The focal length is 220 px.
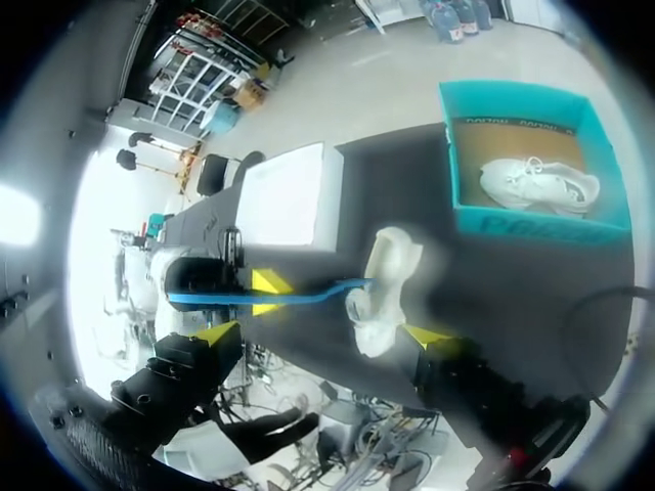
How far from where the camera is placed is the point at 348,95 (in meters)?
1.649

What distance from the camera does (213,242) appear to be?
42.02 inches

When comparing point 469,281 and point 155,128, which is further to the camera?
point 155,128

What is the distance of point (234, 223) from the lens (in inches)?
37.21

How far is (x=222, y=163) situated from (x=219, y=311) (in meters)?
1.424

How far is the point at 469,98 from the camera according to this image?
0.977 feet

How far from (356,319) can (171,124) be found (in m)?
5.311

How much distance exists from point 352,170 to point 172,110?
5091 millimetres

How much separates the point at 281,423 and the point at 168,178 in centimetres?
467.3

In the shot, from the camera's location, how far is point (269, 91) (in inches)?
102.10

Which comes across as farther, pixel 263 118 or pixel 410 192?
pixel 263 118

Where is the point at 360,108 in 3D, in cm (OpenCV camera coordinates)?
(33.9, -117.0, 154.5)

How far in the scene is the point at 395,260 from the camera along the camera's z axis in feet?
1.289

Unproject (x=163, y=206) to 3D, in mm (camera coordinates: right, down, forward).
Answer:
(-3248, -838, 3542)

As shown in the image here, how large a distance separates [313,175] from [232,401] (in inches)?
110.00

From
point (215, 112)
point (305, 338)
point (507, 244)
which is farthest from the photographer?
point (215, 112)

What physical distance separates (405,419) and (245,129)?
3.700m

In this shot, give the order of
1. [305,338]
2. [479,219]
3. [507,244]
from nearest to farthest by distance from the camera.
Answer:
[479,219] → [507,244] → [305,338]

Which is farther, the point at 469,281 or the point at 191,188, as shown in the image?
the point at 191,188

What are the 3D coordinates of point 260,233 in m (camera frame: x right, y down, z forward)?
(-0.183, -0.039, 0.638)

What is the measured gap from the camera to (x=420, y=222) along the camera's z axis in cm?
45.3

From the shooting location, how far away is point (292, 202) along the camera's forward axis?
572mm

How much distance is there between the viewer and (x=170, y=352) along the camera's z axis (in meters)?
0.062
